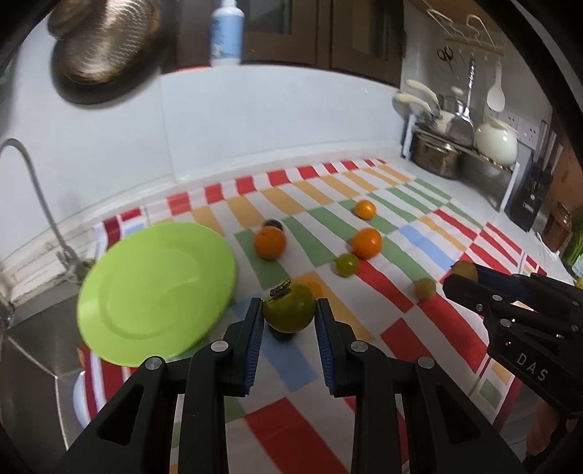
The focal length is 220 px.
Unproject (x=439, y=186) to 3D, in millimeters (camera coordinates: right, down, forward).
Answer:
(423, -171, 508)

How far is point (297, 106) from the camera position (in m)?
0.41

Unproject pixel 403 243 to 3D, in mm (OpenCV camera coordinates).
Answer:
(175, -6, 312)

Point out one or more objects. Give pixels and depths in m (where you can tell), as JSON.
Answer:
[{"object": "small green fruit", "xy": [347, 264], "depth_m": 0.250}, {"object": "striped cloth", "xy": [430, 328], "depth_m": 0.201}, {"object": "green plate", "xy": [157, 292], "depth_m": 0.229}, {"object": "green tomato", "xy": [290, 307], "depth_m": 0.111}, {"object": "tan fruit", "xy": [425, 288], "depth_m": 0.221}, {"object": "knife block", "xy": [530, 204]}]

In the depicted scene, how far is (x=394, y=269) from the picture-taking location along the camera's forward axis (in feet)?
0.89

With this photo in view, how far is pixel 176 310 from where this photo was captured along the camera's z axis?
0.696ft

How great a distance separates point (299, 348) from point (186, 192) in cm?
33.6

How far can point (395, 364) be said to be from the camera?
6.7cm

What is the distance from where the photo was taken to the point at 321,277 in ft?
0.85

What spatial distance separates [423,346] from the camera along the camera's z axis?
186 millimetres

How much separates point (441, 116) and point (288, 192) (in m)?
0.58

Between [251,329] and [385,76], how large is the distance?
2.705 ft

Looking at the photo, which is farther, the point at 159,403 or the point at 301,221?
the point at 301,221

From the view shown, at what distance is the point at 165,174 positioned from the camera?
1.152ft

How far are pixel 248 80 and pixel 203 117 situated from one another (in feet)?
0.36

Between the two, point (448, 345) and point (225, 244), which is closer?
point (448, 345)

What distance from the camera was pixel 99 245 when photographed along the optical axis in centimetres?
29.5
